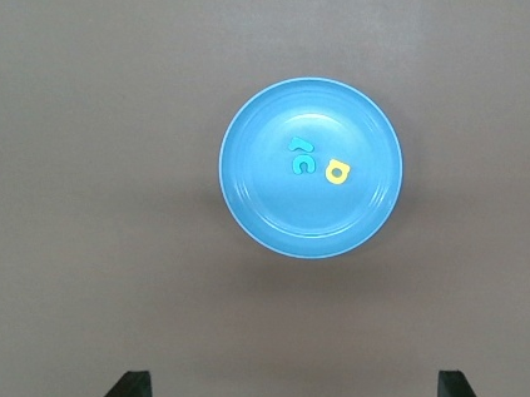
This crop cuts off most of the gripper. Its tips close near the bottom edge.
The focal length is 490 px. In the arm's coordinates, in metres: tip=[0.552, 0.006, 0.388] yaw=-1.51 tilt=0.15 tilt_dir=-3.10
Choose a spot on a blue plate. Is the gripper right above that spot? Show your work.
Blue plate: pixel (311, 152)
Going straight down, the gripper lands at: (318, 172)
Gap right in the picture ≈ -0.008 m
Gap up in the picture ≈ 0.023 m
Picture right, in the arm's axes = (cos(yaw), sin(yaw)) = (cos(-1.51), sin(-1.51)) = (0.061, -0.998)
Picture up, in the arm's axes = (-sin(yaw), cos(yaw)) = (0.998, 0.061)
Move = gap right × picture right + gap up × picture up = -0.008 × (0.061, -0.998) + 0.023 × (0.998, 0.061) = (0.022, 0.009) m
New position = tip + move = (0.552, 0.006) + (0.022, 0.009) = (0.574, 0.015) m
Length of the move = √(0.022² + 0.009²) = 0.024 m
Lined up (within 0.02 m)? 0.024 ≥ 0.02, so no
